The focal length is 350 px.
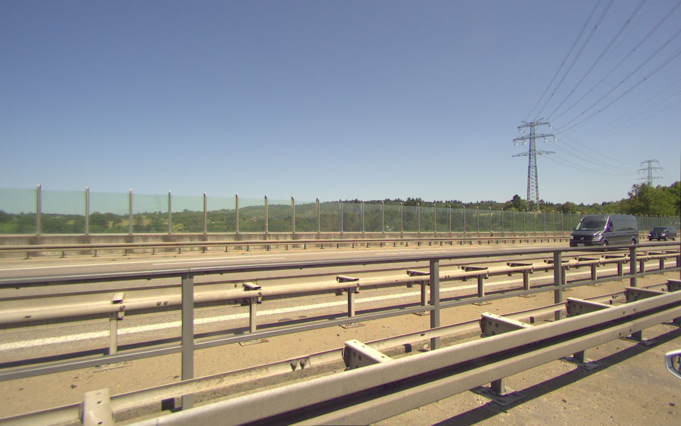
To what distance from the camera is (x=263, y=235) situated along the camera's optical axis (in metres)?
23.8

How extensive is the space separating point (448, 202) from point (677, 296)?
30023 mm

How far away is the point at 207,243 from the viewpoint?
2074 cm

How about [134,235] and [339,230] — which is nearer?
[134,235]

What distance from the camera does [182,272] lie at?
35.6ft

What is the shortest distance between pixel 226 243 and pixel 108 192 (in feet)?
22.8

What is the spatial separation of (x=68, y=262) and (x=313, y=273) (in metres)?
11.6

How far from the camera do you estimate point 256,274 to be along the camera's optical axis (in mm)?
10521

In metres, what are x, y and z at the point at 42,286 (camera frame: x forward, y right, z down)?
(8.56, -7.36, 1.66)

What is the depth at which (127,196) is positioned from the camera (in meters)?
19.8

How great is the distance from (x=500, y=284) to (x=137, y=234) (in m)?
19.5

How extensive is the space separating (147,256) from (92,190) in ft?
17.6

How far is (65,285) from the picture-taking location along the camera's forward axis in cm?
876

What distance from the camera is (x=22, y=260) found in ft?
52.0

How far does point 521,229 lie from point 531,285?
35463 mm

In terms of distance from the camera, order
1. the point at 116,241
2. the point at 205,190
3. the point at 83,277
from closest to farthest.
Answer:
the point at 83,277 → the point at 116,241 → the point at 205,190

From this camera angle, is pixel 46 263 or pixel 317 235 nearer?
pixel 46 263

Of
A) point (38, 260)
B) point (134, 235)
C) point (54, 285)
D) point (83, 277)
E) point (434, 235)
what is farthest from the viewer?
point (434, 235)

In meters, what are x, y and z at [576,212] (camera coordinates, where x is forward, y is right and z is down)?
(45.79, 30.55, -0.33)

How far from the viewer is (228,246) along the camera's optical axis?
21699 millimetres

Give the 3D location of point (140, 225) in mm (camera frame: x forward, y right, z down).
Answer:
(20169, -11695, 559)

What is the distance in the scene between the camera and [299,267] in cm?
1228
